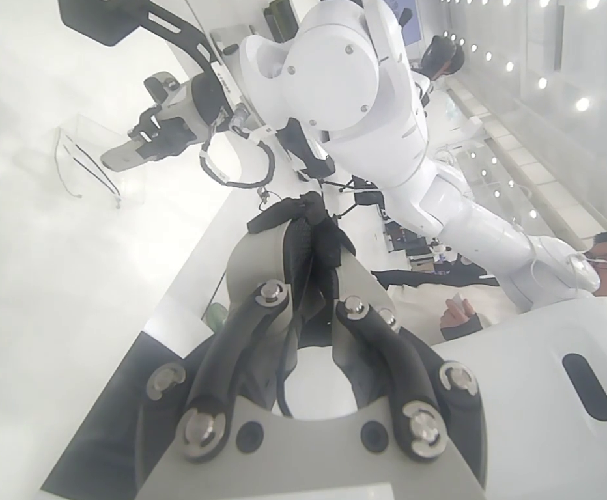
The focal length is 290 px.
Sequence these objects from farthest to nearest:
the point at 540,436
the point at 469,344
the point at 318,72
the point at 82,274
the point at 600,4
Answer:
1. the point at 600,4
2. the point at 469,344
3. the point at 82,274
4. the point at 540,436
5. the point at 318,72

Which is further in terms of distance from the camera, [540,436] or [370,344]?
[540,436]

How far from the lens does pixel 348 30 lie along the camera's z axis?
0.195 metres

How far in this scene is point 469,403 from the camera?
0.069 metres

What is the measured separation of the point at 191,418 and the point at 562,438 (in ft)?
1.335

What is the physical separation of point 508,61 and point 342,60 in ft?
23.645

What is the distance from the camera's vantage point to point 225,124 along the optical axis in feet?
0.904

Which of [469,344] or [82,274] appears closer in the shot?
[82,274]

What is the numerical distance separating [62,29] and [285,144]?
217.6 centimetres

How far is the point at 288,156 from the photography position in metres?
2.607

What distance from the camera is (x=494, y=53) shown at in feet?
17.674

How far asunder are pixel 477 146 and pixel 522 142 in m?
0.800

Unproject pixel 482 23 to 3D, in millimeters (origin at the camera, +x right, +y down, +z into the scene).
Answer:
(3682, -4676, 5440)

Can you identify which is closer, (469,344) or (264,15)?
(469,344)

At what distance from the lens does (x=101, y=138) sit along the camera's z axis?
1.383 ft

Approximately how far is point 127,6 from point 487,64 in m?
7.717

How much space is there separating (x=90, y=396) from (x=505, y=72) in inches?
293.98

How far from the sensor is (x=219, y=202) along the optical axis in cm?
62.3

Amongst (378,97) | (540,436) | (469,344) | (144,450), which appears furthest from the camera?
(469,344)

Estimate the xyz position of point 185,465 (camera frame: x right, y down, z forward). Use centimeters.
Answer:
(-2.2, 4.1, 6.1)

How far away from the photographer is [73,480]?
0.596 metres

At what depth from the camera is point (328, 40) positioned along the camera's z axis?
0.647 ft

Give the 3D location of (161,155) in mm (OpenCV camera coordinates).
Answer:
(-144, -99, 300)
